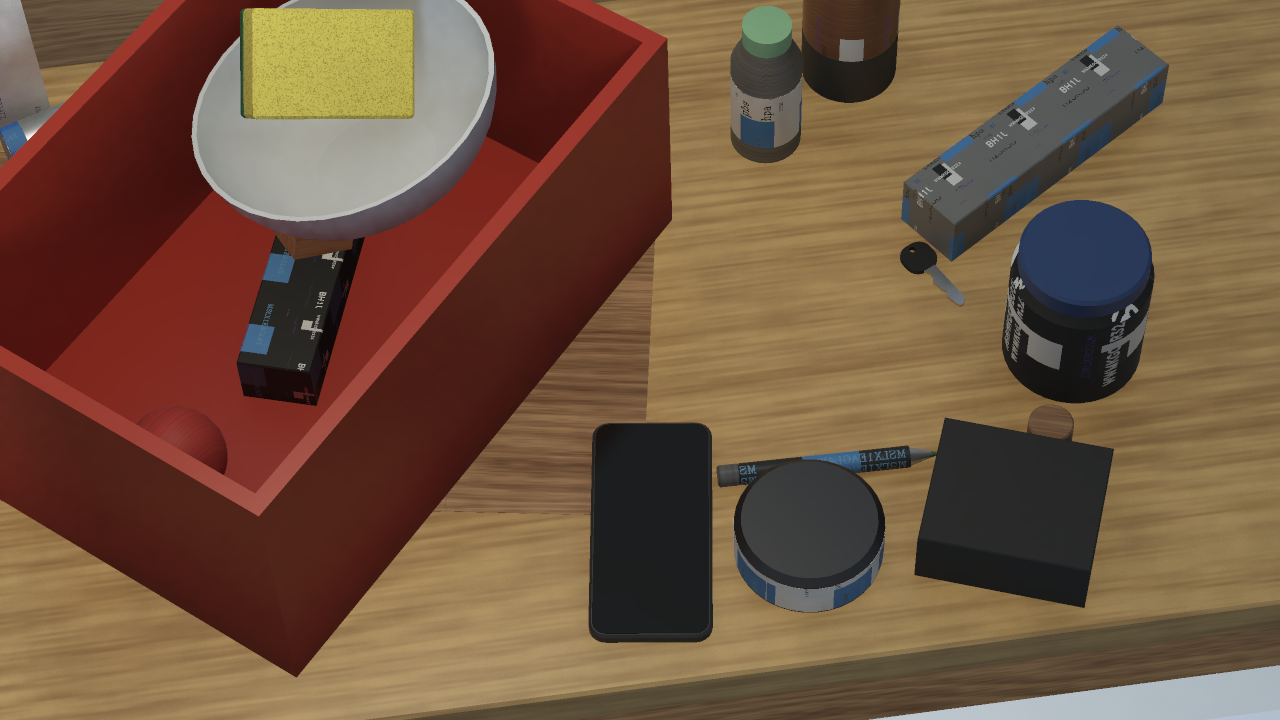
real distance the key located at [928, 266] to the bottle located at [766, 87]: 0.5 ft
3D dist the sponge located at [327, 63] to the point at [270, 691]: 1.2 ft
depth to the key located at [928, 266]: 6.3 ft
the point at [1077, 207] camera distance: 5.9 ft
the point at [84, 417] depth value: 5.4 ft
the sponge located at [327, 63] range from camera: 5.9 ft
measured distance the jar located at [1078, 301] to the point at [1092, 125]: 0.6 ft
